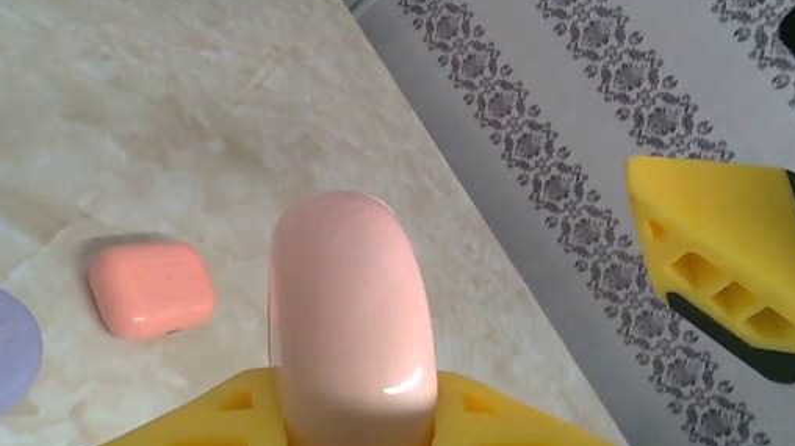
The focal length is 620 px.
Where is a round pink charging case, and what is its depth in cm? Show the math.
Position in the image: (345, 337)
Edges: (275, 370), (433, 351)
Size in pixels = sqrt((433 - 275)^2 + (370 - 351)^2) = 159 px
Physical size: about 2.0 cm
Depth = focal length * physical size / size in pixels = 620 * 2.0 / 159 = 7.8 cm
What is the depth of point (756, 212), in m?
0.170
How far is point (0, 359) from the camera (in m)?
0.212
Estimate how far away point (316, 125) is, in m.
0.522
